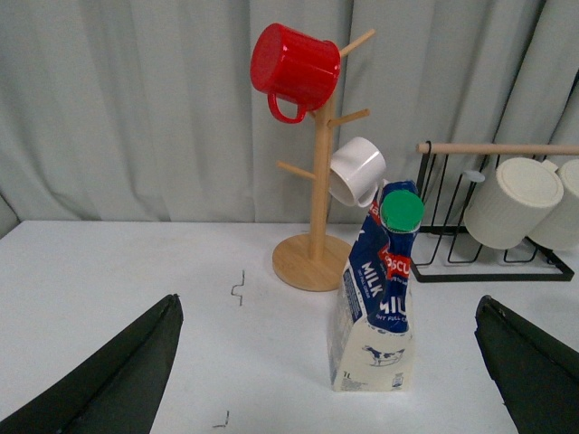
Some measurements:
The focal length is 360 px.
<question>To make the round green screw cap at 403,207's bounding box enclose the cup as well, do you extend it on the right or left side?</question>
<answer>Left.</answer>
<question>Sliding a ruler held flat across the picture from its top edge downward, which of the round green screw cap at 403,207 or the cup does the ruler reach first?</question>
<answer>The cup.</answer>
<question>Coming at the round green screw cap at 403,207 from the side opposite the cup: is that the right or left in the camera image?</question>
<answer>Right.</answer>
